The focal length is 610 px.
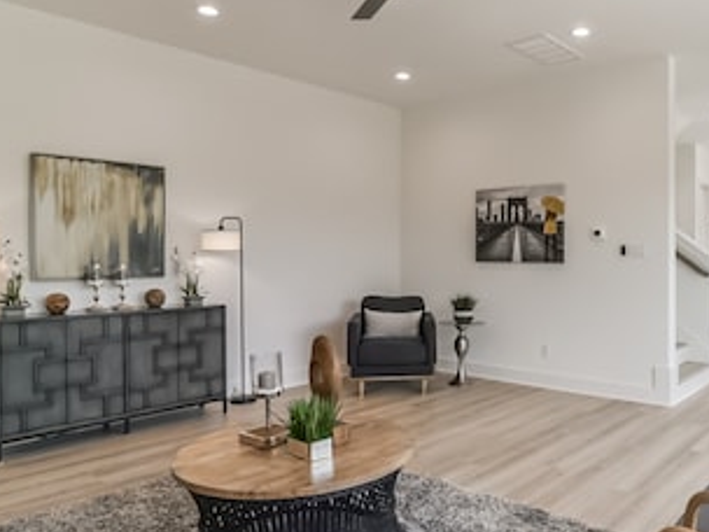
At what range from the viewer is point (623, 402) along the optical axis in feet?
15.9

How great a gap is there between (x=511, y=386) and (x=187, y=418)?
2.79 meters

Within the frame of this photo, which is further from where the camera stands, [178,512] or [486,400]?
[486,400]

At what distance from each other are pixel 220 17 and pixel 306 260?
2405 mm

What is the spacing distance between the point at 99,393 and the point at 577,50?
14.3 feet

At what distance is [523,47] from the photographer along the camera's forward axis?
4.68 meters

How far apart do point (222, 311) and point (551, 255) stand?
2.90m

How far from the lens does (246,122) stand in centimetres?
580

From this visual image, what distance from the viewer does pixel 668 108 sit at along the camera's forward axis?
461 cm

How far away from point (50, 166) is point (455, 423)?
11.2 feet

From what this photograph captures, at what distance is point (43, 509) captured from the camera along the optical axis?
355 centimetres

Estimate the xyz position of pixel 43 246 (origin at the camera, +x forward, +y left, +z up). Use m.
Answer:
(4.84, 2.05, 0.15)

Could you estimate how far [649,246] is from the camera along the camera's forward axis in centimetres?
474

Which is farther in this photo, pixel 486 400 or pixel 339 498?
pixel 486 400

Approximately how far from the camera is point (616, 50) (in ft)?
15.0

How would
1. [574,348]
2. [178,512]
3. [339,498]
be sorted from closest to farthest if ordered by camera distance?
[339,498], [178,512], [574,348]

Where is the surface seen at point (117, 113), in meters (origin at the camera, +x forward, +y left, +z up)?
(5.15, 1.70, 1.18)

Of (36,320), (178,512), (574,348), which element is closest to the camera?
(178,512)

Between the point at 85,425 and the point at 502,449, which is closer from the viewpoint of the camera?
the point at 502,449

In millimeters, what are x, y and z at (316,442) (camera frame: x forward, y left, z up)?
(2531, 114, -693)

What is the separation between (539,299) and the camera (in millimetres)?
5633

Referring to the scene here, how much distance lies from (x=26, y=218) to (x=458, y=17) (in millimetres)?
3284

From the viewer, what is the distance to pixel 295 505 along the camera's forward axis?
2.40 meters
